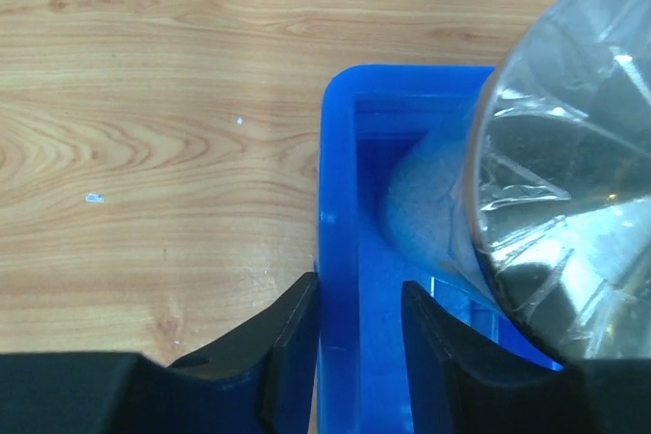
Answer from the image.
**Question:** Which direction and how far sideways to align the fingertips with the shiny silver lid, in inches? Round it. Return JSON. Use signs: + is left.
**Answer:** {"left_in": -2}

